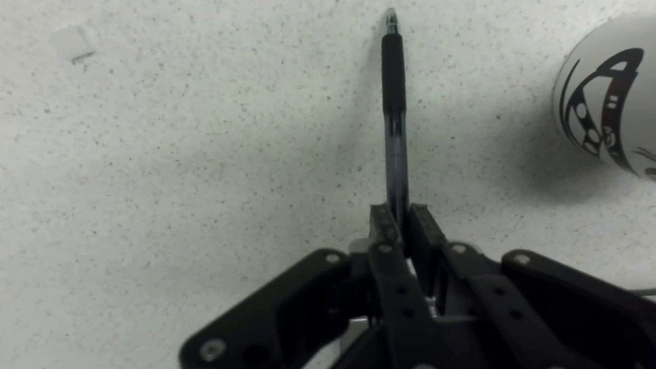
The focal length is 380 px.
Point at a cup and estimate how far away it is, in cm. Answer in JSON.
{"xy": [605, 91], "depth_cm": 18.0}
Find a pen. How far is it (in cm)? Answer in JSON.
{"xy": [392, 68], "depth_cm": 18.6}
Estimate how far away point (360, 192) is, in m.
0.241
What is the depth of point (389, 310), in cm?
9.0
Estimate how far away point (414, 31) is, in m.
0.207
